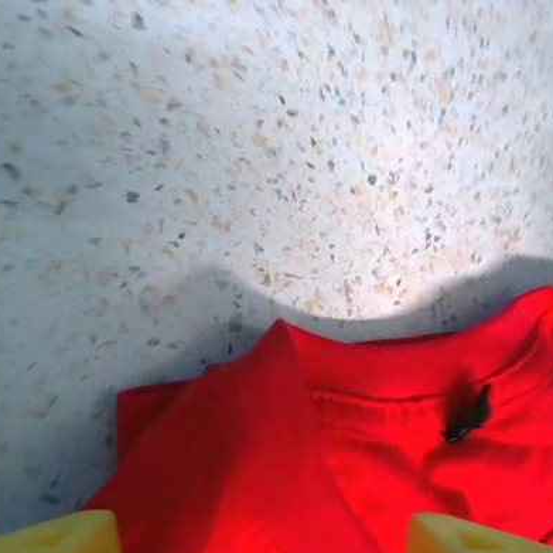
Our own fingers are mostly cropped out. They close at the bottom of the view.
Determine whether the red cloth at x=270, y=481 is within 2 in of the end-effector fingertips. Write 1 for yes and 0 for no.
1
